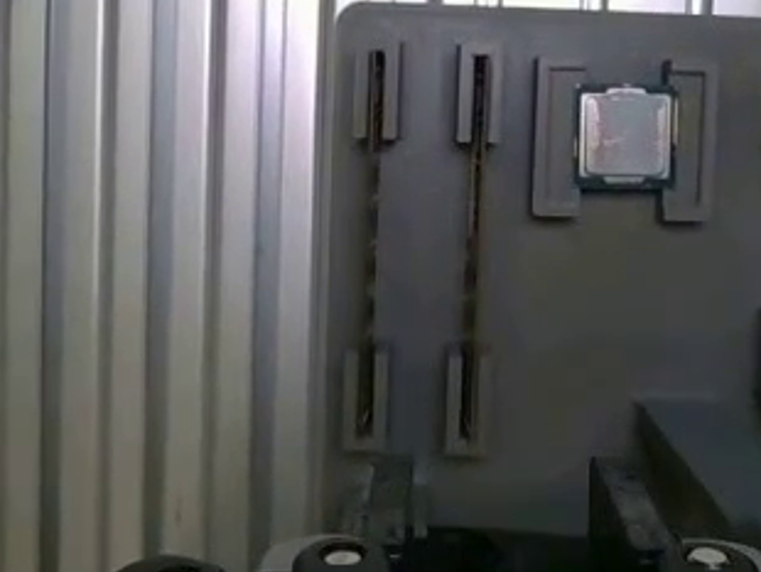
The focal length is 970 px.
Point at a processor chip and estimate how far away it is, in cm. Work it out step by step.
Location: (622, 121)
Endpoints: (625, 87), (625, 187)
Span in the image = 187 - 87 = 100 px
Actual span ~ 3.6 cm
Distance from the camera = focal length * actual span / span in the image = 970 * 3.6 / 100 = 34.9 cm
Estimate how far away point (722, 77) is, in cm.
35.4
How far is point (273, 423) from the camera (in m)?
0.36
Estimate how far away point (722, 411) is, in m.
0.35
